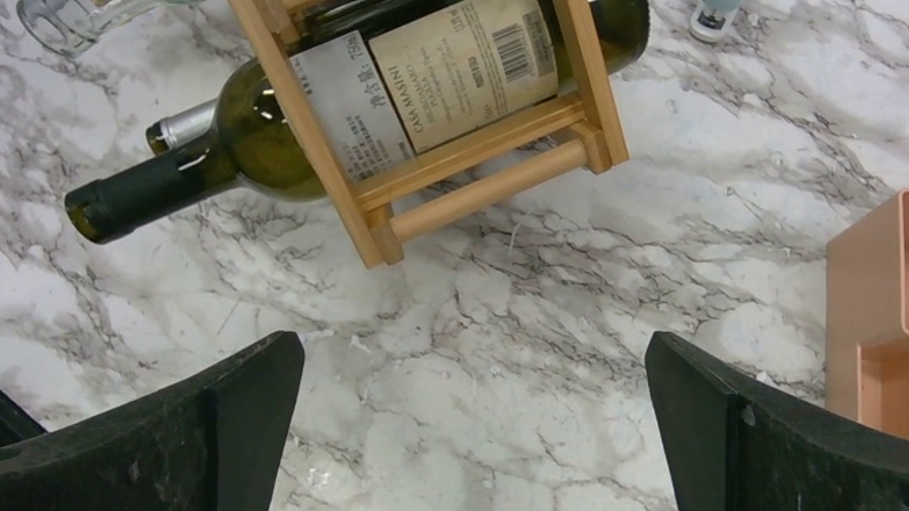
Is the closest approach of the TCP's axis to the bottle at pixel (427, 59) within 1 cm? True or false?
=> False
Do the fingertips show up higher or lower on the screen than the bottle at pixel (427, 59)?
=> Lower
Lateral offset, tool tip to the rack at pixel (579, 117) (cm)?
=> Right: 4.4 cm
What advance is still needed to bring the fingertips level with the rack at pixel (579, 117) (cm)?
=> 15.1 cm
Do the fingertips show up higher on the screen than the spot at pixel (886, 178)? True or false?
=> False
